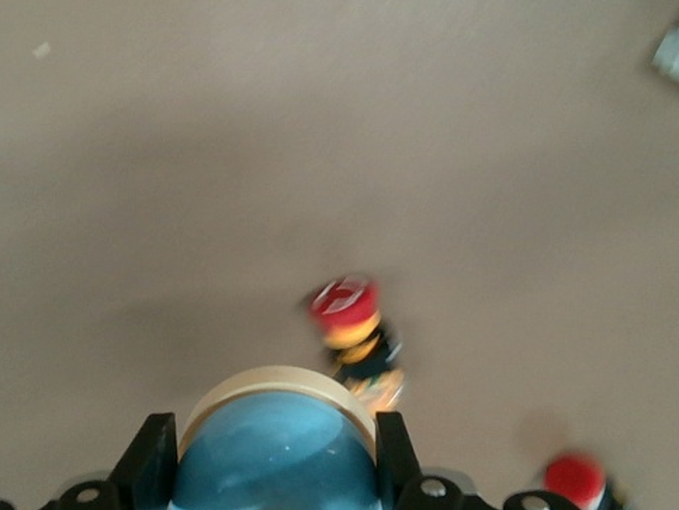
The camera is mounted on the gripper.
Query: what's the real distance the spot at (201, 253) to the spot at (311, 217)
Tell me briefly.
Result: They're about 6.6 cm apart.
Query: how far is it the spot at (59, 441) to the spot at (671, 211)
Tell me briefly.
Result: It's about 40.0 cm.
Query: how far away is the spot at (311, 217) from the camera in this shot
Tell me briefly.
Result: 30.8 cm.
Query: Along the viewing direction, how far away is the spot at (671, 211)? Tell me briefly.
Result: That's 33.6 cm.
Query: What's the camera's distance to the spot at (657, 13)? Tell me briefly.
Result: Close to 29.8 cm.
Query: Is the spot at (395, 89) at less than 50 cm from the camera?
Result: Yes
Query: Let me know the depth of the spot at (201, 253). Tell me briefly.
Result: The camera is 30.6 cm from the spot at (201, 253).
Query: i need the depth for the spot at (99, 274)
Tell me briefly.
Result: The camera is 30.1 cm from the spot at (99, 274).
